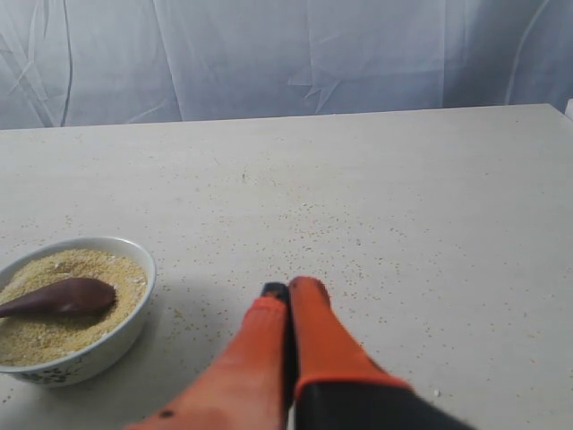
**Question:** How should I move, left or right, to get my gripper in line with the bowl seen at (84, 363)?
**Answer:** left

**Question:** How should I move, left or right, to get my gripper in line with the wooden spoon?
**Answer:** left

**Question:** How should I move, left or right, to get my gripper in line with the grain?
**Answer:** left

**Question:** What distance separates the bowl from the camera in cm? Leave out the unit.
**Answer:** 27.7

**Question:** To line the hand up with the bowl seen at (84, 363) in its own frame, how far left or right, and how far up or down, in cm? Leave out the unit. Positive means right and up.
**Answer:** -12.5, -12.0

